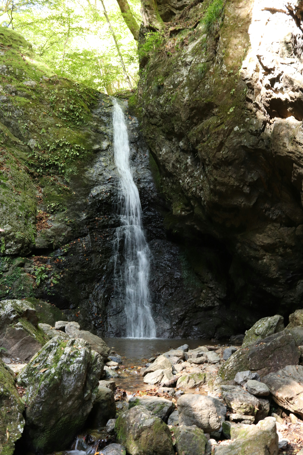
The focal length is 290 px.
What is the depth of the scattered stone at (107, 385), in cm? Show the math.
Edge pixels: (99, 380), (116, 388)
Physical span: about 25.8 cm
Apparent span = sqrt((116 - 99)^2 + (388 - 380)^2) = 19 px
Distance = focal length * physical span / apparent span = 290 * 25.8 / 19 = 393.8 cm
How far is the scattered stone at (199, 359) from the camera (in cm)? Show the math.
Edge pixels: (188, 361), (206, 357)
Physical span: about 34.9 cm
Apparent span = sqrt((206 - 188)^2 + (361 - 357)^2) = 18 px
Distance = focal length * physical span / apparent span = 290 * 34.9 / 18 = 562.3 cm
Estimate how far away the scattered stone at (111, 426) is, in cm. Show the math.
Edge pixels: (112, 418), (108, 433)
Physical span: about 16.1 cm
Apparent span = sqrt((112 - 108)^2 + (433 - 418)^2) = 16 px
Distance = focal length * physical span / apparent span = 290 * 16.1 / 16 = 291.8 cm
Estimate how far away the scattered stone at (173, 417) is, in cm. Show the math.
Edge pixels: (175, 410), (175, 425)
Physical span: about 17.5 cm
Apparent span = 425 - 410 = 15 px
Distance = focal length * physical span / apparent span = 290 * 17.5 / 15 = 338.3 cm
